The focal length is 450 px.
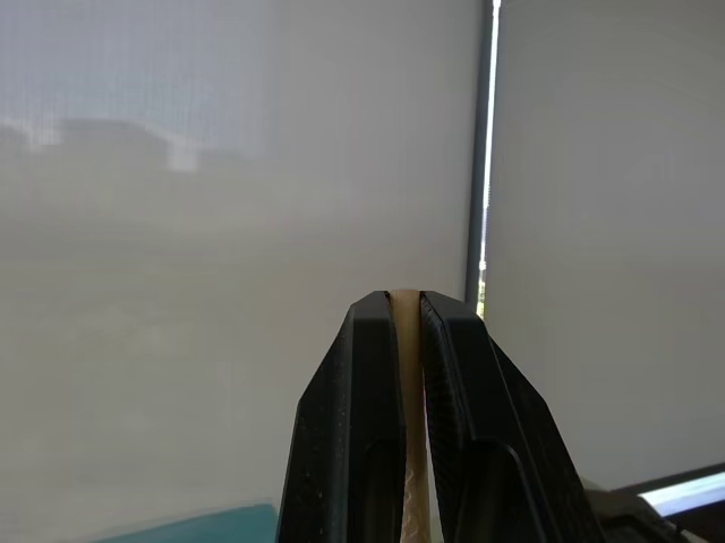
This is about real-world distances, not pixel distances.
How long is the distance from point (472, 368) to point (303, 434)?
27mm

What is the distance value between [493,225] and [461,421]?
0.621 meters

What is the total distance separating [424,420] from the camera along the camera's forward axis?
0.308 ft

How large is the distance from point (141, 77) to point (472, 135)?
0.412 meters

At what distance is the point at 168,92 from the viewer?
0.458m

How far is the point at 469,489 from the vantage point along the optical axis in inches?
2.49

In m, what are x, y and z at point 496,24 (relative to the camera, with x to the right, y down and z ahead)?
(0.184, -0.340, 0.609)

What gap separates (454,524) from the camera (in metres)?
0.067

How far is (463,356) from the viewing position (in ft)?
0.232

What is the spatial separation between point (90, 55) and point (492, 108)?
0.485 m

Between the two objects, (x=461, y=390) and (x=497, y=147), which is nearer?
(x=461, y=390)

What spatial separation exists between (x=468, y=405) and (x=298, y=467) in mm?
25

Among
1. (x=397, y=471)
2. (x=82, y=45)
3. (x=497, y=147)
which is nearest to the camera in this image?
(x=397, y=471)

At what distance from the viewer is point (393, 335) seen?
0.074 meters

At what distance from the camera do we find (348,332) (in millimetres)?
75

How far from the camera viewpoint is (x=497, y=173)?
2.113 ft

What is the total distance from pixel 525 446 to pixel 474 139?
61.2 centimetres

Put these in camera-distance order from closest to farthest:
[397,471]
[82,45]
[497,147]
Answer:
[397,471], [82,45], [497,147]

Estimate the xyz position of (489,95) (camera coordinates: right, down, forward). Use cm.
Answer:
(17.7, -24.6, 62.2)

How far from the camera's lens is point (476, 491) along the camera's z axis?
6.3 centimetres

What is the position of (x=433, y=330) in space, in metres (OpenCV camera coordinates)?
(0.013, 0.011, 0.081)

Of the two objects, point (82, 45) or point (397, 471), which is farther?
point (82, 45)

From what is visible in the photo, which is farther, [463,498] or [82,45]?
[82,45]
